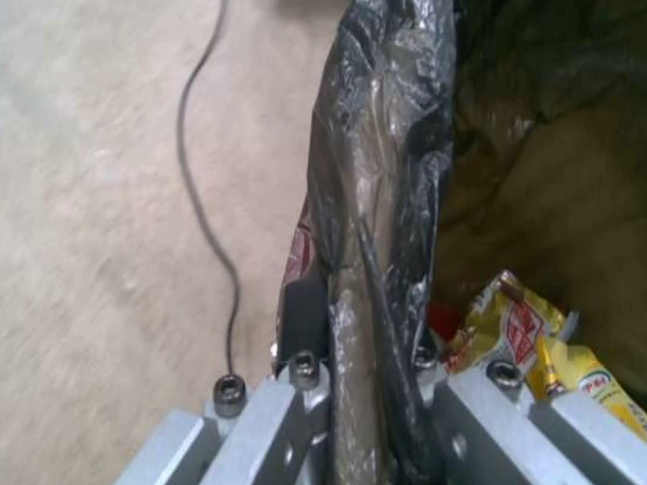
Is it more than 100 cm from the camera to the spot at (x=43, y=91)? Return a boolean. False
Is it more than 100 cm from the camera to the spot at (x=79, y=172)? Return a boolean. False
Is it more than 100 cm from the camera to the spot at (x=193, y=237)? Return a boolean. False
